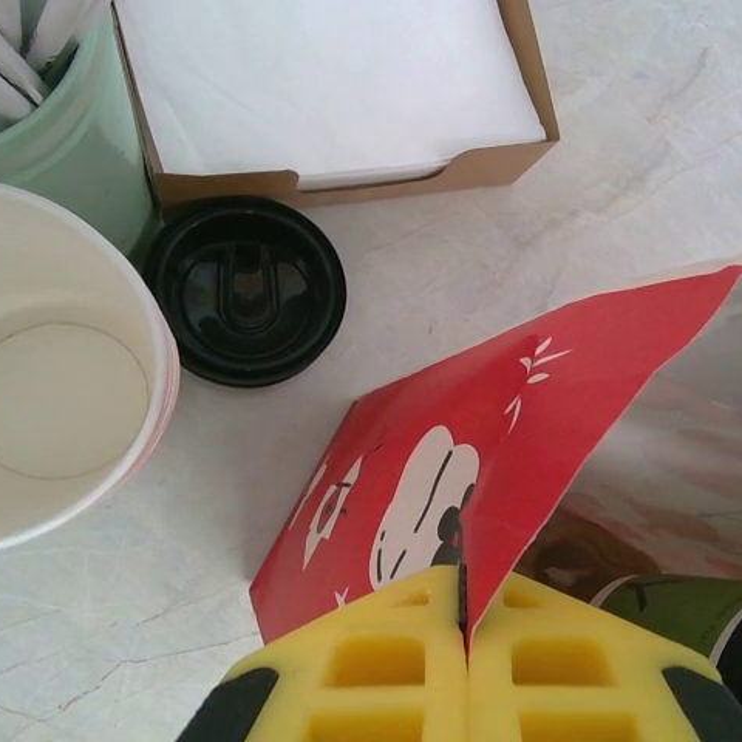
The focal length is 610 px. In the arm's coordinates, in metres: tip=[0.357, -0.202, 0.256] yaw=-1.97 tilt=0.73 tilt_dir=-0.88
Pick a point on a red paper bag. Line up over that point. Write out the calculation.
Red paper bag: pixel (489, 418)
Where the gripper would land: (386, 565)
Offset right in the picture ≈ 0.012 m
Offset up in the picture ≈ 0.031 m
Picture right, in the arm's axes = (cos(yaw), sin(yaw)) = (cos(-1.97), sin(-1.97)) = (-0.389, -0.921)
Picture up, in the arm's axes = (-sin(yaw), cos(yaw)) = (0.921, -0.389)
Move = offset right · picture right + offset up · picture up = 0.012 · (-0.389, -0.921) + 0.031 · (0.921, -0.389) = (0.024, -0.023) m
Target = tip + move = (0.357, -0.202) + (0.024, -0.023) = (0.381, -0.225) m
Length of the move = √(0.024² + (-0.023)²) = 0.033 m
Lined up before the move (within 0.02 m)? 0.033 ≥ 0.02, so no
